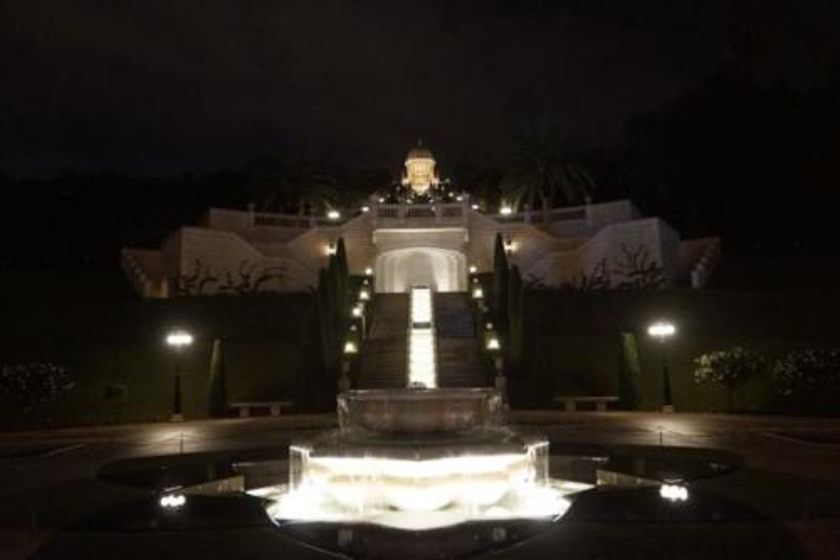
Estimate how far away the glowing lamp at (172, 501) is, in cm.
1041.4
